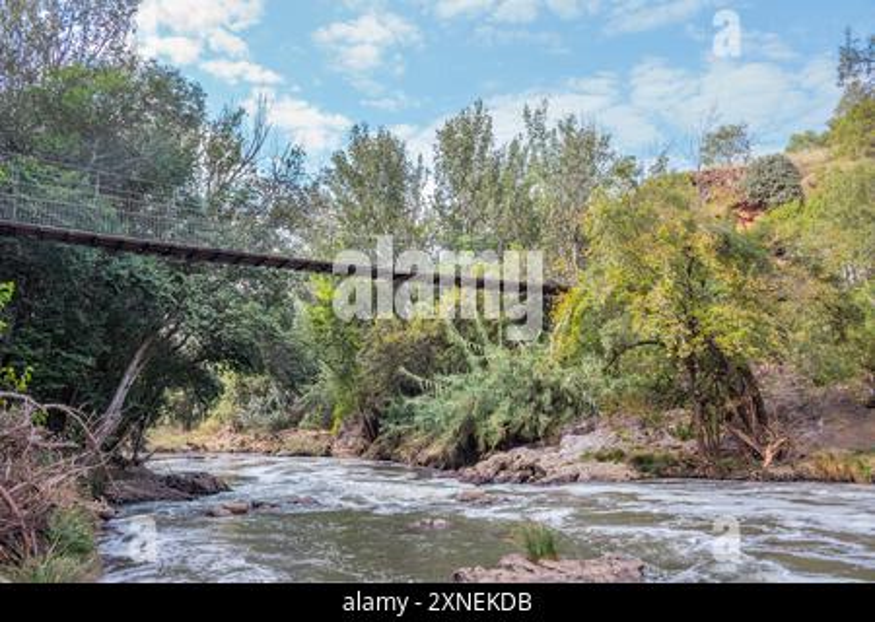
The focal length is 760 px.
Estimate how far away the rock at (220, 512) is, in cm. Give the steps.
Opposite edges: (205, 513), (230, 511)
Physical span ≈ 37.8 cm
Span in pixels = √((230 − 205)² + (513 − 511)²) = 25 px
Depth = focal length × physical span / span in pixels = 760 × 37.8 / 25 = 1149.1 cm
